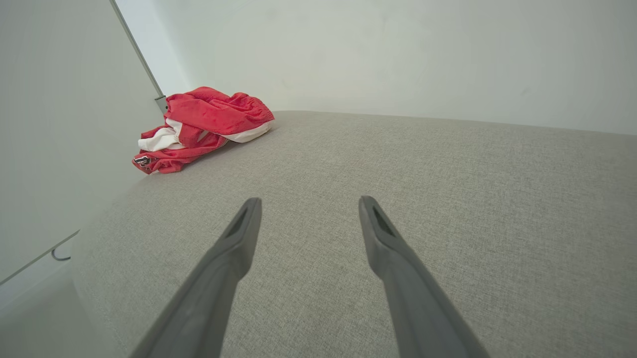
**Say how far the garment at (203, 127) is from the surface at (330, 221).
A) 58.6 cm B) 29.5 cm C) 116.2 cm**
B)

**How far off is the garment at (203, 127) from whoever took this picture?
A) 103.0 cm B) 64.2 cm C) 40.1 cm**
C)

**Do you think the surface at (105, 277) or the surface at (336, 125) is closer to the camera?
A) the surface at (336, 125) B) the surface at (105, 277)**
B)

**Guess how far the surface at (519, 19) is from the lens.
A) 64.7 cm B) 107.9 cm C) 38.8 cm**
C)

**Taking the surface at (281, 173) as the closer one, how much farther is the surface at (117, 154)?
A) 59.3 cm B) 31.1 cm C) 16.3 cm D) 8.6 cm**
A)

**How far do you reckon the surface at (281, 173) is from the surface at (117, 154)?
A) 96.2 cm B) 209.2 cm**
A)

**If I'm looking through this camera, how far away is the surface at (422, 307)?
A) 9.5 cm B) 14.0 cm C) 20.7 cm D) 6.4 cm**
D)

